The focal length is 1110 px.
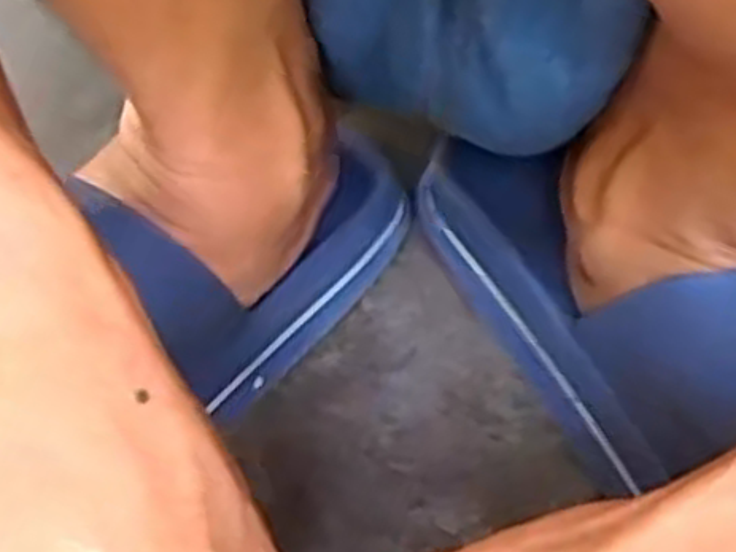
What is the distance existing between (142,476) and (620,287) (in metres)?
0.178

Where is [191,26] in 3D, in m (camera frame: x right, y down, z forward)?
(-0.048, -0.068, 0.293)

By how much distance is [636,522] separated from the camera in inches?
8.91

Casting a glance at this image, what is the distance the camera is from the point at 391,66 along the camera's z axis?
14.17 inches

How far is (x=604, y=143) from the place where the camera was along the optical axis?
35.0cm

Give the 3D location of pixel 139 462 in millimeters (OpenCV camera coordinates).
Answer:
(-50, 40, 239)

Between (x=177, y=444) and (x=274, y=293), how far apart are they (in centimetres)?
15.6

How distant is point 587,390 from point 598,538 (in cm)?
15.8

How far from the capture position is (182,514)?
9.47 inches

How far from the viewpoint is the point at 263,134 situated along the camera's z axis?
34.4 cm

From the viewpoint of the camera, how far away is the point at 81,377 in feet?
0.786

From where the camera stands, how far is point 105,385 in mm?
241

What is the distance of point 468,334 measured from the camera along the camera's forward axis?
42.7 centimetres

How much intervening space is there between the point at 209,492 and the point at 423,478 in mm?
147

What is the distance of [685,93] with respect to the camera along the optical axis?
27.6 cm

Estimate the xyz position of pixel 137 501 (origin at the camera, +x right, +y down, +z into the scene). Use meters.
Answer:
(-0.049, 0.048, 0.235)

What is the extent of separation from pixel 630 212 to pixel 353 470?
5.09 inches
